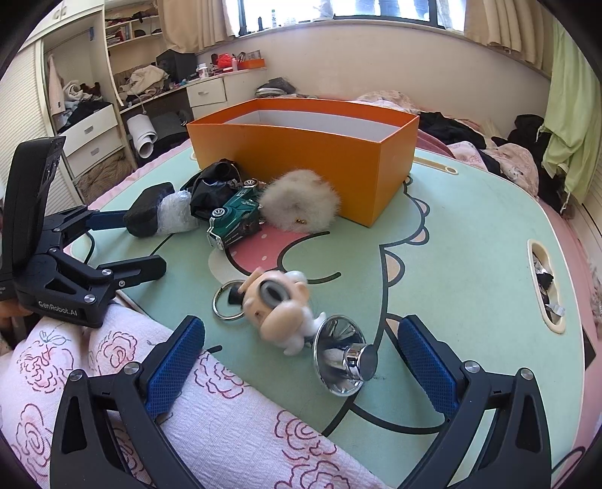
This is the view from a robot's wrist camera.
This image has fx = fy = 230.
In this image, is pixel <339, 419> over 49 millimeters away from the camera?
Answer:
Yep.
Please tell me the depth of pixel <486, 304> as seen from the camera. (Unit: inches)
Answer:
4.5 inches.
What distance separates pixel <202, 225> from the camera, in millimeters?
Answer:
202 millimeters.
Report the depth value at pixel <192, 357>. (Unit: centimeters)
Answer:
9.2 centimeters.
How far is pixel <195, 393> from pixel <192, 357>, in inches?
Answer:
0.7 inches.
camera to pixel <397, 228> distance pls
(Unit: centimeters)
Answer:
17.6 centimeters.
